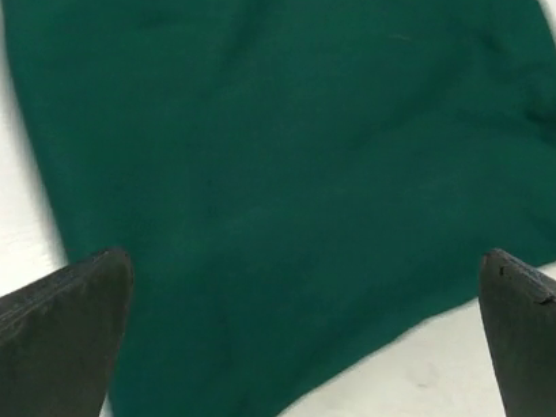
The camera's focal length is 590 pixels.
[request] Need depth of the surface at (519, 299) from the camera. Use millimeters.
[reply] 116mm.
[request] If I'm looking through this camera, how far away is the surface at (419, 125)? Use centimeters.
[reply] 42cm.
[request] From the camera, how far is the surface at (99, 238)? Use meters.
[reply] 0.34m.
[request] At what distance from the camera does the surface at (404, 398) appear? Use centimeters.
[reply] 44cm.
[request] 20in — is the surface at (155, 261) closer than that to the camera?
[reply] Yes.
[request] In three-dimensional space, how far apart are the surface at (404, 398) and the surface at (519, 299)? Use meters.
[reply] 0.35m.
